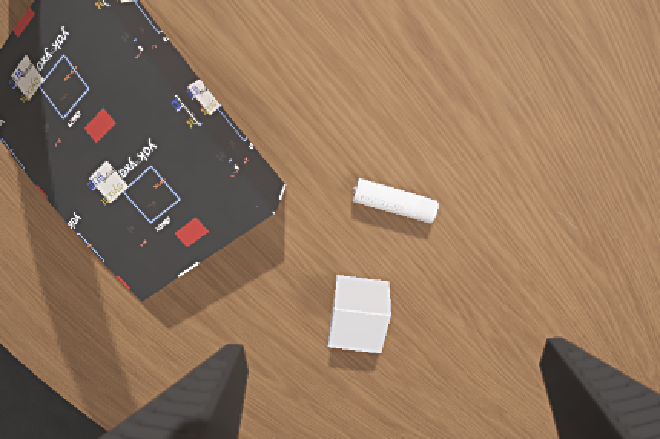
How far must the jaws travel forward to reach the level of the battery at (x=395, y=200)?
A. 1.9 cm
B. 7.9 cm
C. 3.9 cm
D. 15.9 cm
D
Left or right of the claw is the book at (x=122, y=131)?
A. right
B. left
B
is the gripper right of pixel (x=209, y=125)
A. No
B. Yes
B
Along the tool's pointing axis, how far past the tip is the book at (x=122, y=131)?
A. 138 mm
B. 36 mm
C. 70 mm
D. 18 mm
A
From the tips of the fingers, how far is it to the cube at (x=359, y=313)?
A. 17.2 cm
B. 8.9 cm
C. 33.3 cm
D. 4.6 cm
A
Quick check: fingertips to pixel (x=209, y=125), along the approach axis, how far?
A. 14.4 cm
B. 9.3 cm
A
